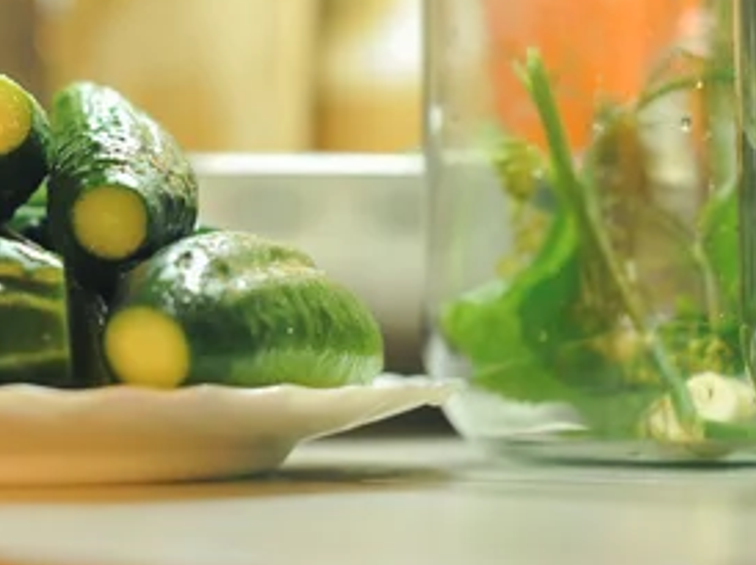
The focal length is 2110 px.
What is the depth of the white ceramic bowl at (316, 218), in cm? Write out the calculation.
Opposite edges: (201, 219), (426, 219)
True size ≈ 9.7 cm
Apparent size = 426 - 201 = 225 px
Distance = focal length * true size / apparent size = 2110 * 9.7 / 225 = 91.0 cm
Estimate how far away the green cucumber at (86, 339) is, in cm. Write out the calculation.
Opposite edges: (75, 280), (81, 387)
True size ≈ 2.9 cm
Apparent size = sqrt((81 - 75)^2 + (387 - 280)^2) = 107 px
Distance = focal length * true size / apparent size = 2110 * 2.9 / 107 = 57.2 cm
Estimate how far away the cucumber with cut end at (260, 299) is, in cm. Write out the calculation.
Opposite edges: (102, 335), (382, 335)
True size ≈ 7.4 cm
Apparent size = 382 - 102 = 280 px
Distance = focal length * true size / apparent size = 2110 * 7.4 / 280 = 55.8 cm
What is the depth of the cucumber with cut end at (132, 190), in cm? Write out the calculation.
Opposite edges: (109, 87), (109, 298)
True size ≈ 5.9 cm
Apparent size = 298 - 87 = 211 px
Distance = focal length * true size / apparent size = 2110 * 5.9 / 211 = 59.0 cm
